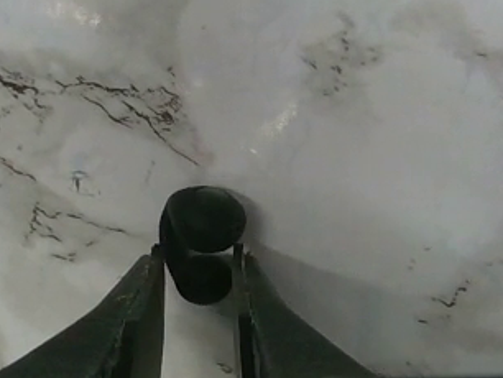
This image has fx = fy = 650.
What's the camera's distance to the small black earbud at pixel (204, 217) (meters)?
0.15 meters, roughly.
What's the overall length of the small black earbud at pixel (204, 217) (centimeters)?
I make the small black earbud at pixel (204, 217) about 3 centimeters.
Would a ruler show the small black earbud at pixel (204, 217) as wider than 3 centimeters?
No.
